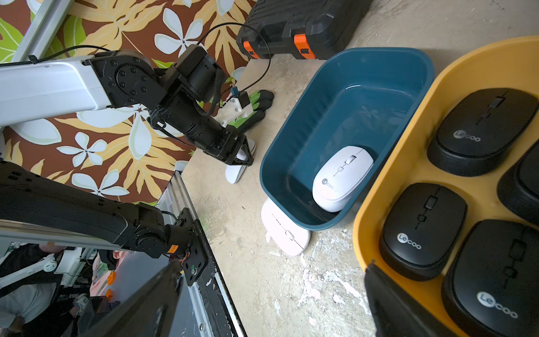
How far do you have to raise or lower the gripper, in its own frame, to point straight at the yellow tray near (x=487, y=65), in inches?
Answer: 3.5 in up
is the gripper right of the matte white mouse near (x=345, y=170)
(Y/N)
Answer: N
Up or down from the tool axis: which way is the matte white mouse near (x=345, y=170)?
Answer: down
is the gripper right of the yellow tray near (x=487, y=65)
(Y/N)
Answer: N
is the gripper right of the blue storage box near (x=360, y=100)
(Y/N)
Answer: N
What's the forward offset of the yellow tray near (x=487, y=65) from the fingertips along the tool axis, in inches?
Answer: 6.0 in
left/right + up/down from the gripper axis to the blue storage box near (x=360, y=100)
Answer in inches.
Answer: 6.0 in to the right, 1.6 in up
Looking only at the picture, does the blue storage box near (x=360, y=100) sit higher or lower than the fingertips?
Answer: higher
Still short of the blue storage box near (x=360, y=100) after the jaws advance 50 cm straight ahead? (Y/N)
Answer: N
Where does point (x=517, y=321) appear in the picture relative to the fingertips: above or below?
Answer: below
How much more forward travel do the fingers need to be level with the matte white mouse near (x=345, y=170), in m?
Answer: 0.173 m
